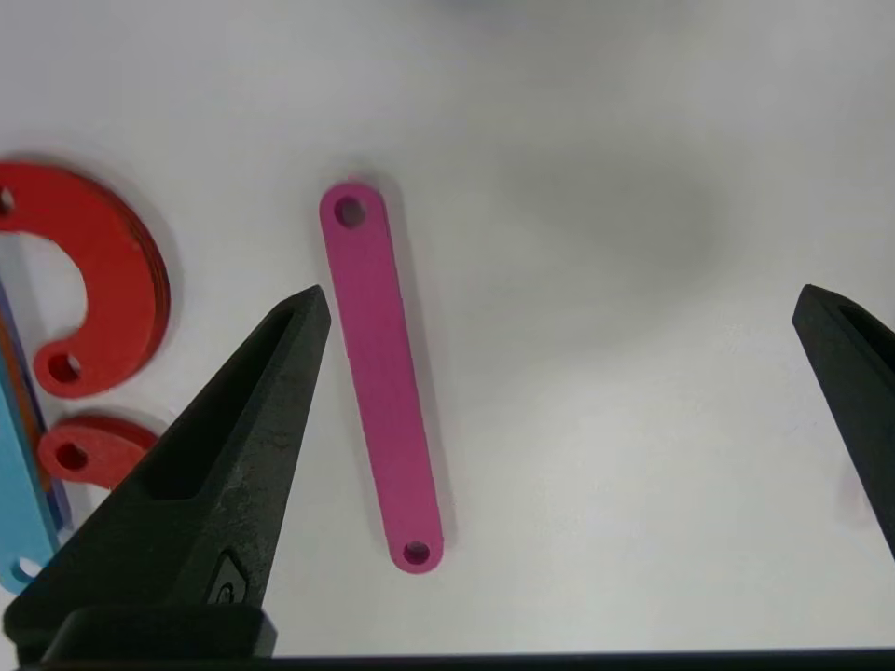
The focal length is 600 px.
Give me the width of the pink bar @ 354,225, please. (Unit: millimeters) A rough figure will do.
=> Edge to edge, the pink bar @ 354,225 spans 19 mm.
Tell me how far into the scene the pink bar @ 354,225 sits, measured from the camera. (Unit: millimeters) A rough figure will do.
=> The pink bar @ 354,225 sits 178 mm from the camera.
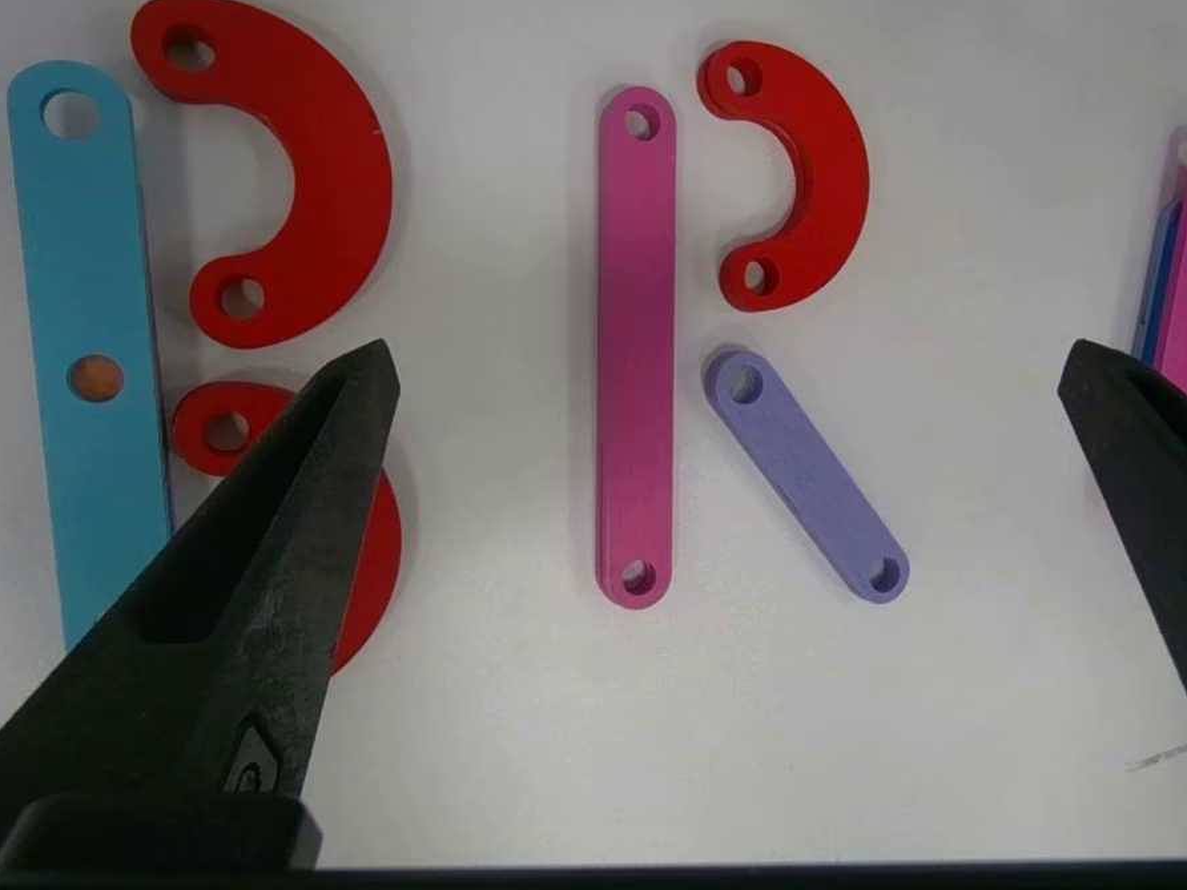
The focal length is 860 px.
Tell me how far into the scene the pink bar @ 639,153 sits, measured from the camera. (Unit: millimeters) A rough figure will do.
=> The pink bar @ 639,153 sits 210 mm from the camera.
